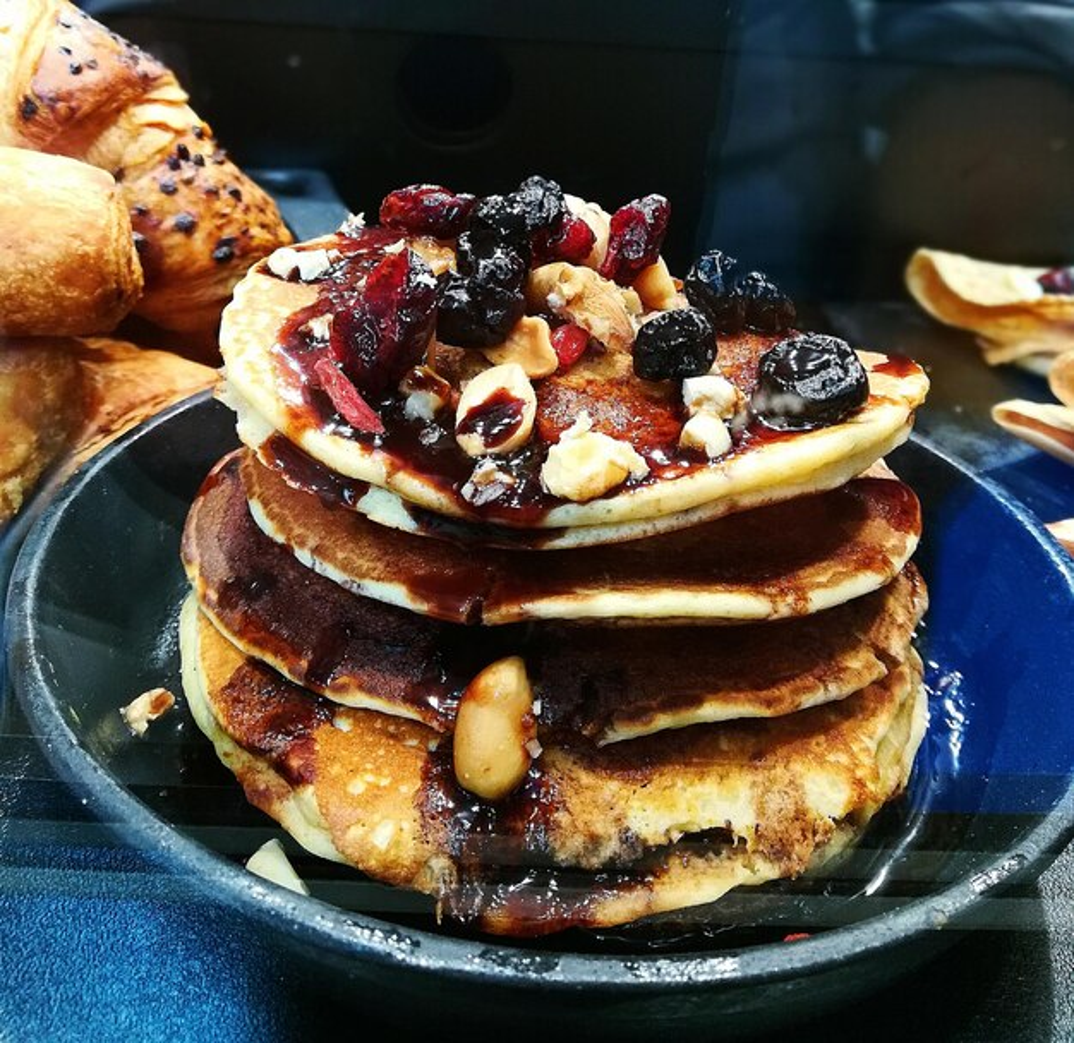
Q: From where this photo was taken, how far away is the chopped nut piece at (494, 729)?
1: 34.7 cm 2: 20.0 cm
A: 2
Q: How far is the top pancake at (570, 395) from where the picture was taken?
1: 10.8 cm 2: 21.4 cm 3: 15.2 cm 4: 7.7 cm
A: 2
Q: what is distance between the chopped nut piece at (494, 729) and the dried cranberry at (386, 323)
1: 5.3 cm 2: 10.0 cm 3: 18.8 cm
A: 1
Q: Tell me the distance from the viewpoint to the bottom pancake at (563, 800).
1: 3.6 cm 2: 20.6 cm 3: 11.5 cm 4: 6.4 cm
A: 2
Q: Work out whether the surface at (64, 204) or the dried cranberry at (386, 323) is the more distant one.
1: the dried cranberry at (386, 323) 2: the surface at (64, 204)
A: 2
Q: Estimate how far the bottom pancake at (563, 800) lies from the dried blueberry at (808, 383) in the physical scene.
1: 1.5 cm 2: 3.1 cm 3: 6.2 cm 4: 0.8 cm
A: 3
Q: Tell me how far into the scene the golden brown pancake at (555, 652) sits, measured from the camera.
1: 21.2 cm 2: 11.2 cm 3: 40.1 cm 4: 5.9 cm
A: 1
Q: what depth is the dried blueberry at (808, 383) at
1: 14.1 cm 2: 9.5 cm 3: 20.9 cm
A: 3
